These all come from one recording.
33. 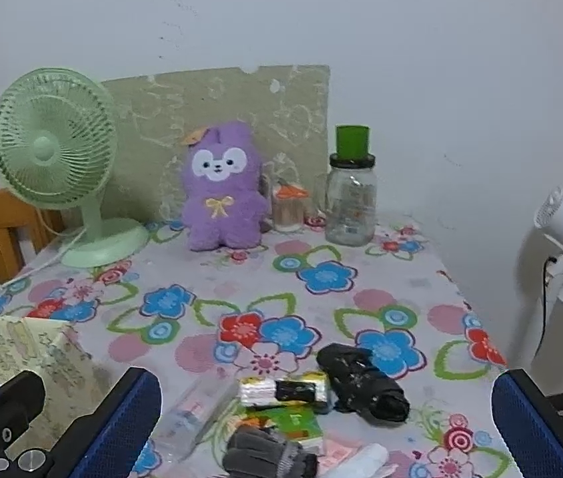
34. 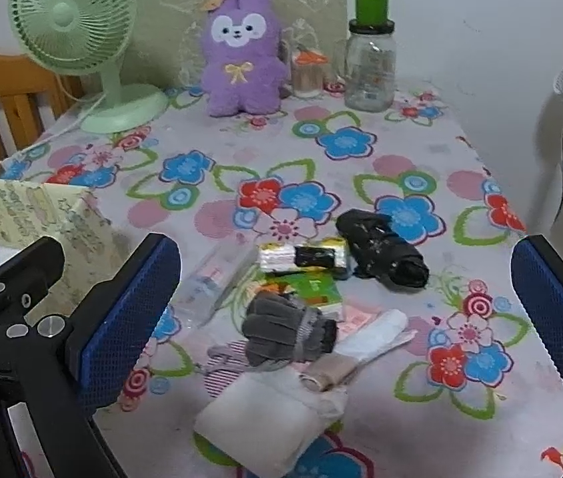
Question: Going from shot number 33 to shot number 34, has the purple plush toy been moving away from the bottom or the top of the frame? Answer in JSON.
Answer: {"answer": "the bottom"}

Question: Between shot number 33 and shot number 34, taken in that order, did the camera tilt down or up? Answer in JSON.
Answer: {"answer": "down"}

